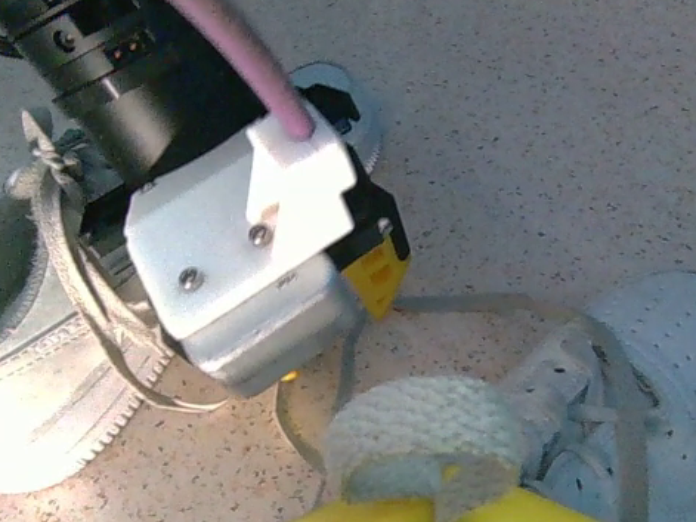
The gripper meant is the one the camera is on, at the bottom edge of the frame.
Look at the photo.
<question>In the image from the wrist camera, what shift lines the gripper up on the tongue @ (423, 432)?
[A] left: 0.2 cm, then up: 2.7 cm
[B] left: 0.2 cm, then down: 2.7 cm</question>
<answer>A</answer>
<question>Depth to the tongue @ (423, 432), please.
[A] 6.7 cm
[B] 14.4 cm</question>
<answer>A</answer>
